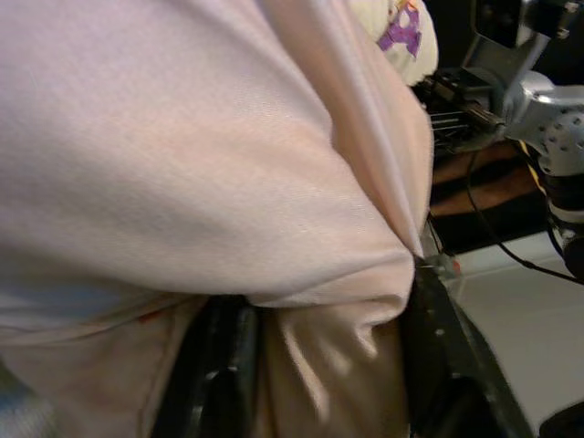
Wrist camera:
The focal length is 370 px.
The distance between the lens and the spot at pixel 283,395 is 3 inches.
Looking through the camera, the spot at pixel 321,338 is about 3 inches away.
As the crow flies, the spot at pixel 315,49 to the spot at pixel 321,338 is 2 inches.
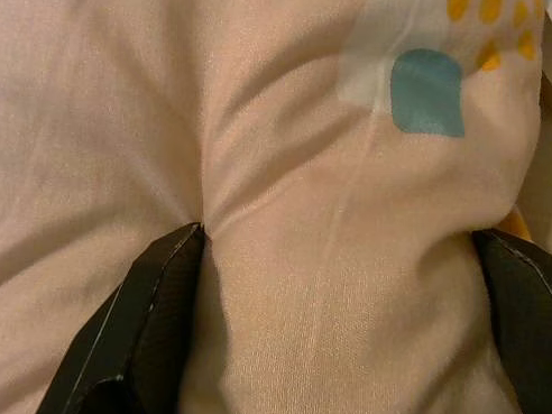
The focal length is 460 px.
The distance between the lens and the spot at pixel 44,28 is 4 inches.
Looking through the camera, the spot at pixel 180,246 is about 4 inches away.
As the crow flies, the spot at pixel 52,245 to the spot at pixel 486,2 is 4 inches.
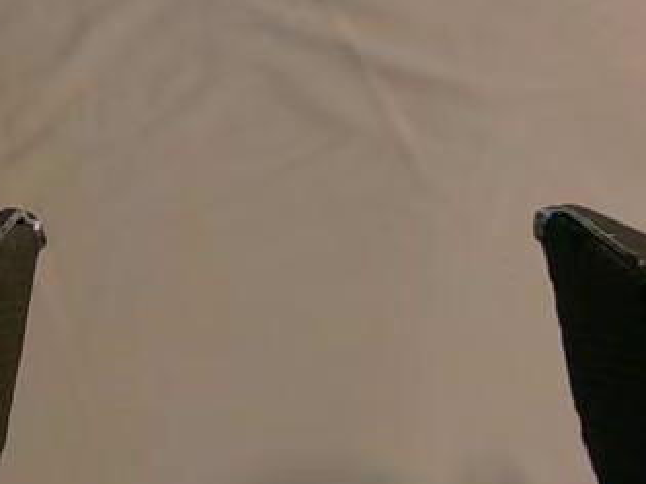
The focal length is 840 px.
The distance between the lens and the spot at pixel 392,42 is 22 inches.
Looking through the camera, the spot at pixel 222,279 is about 18 inches away.
As the crow flies, the spot at pixel 409,128 to the spot at pixel 642,267 is 17 inches.
